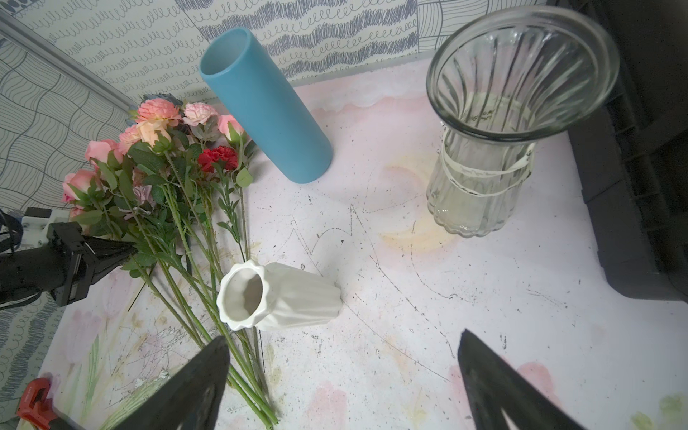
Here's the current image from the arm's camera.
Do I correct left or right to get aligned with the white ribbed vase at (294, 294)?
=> left
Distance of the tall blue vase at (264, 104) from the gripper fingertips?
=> about 27.2 cm
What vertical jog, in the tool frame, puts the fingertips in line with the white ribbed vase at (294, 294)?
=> down 7.9 cm
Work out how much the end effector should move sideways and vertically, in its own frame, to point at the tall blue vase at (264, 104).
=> left 9.4 cm; up 6.5 cm
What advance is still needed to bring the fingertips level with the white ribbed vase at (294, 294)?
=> about 10.7 cm
